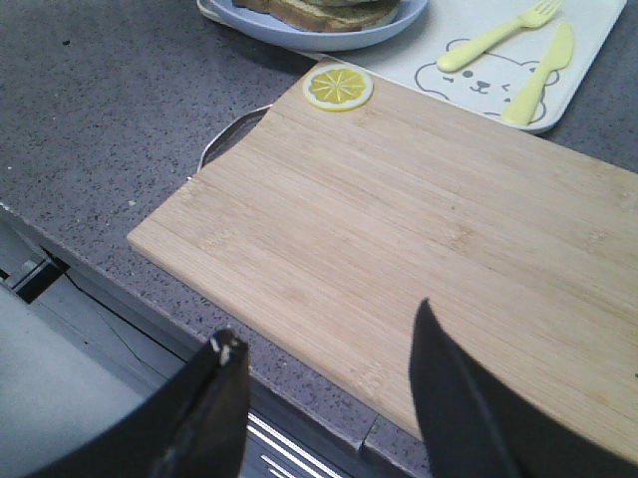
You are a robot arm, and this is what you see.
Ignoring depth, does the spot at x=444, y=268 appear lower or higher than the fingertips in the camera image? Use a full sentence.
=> In the camera image, the spot at x=444, y=268 appears higher than the fingertips.
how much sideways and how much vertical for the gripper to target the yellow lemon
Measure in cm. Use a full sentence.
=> The lateral and vertical move bringing the gripper in line with the yellow lemon is 1.1 cm to the right and 3.7 cm up.
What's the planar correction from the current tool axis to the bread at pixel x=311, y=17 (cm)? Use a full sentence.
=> To center the bread at pixel x=311, y=17 on the tool axis, the gripper moves 1.0 cm to the left and 9.2 cm up.
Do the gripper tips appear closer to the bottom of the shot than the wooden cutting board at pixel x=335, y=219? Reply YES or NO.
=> YES.
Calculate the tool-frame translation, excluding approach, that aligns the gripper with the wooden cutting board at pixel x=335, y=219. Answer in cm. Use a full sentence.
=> In gripper coordinates, pointing the fingers straight at the wooden cutting board at pixel x=335, y=219 calls for a shift of 0.9 cm to the right and 4.1 cm down.
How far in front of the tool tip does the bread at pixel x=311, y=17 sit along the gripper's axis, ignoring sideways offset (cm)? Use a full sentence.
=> Only counting the approach direction, the bread at pixel x=311, y=17 is forward of the fingertip plane by 38.4 cm.
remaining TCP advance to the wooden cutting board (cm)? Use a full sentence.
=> The approach depth from the fingertips to the wooden cutting board is about 21.6 cm.
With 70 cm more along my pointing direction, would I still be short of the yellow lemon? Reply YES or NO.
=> NO.
